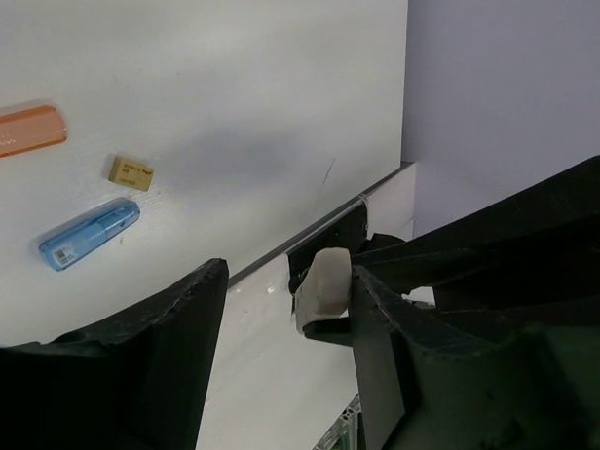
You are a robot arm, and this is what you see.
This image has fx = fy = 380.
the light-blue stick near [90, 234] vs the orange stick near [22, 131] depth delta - 5.3 centimeters
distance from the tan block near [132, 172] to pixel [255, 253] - 20.6 centimeters
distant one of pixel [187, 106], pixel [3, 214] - pixel [187, 106]
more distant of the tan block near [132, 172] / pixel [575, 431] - the tan block near [132, 172]
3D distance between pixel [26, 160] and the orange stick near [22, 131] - 2.5 centimeters
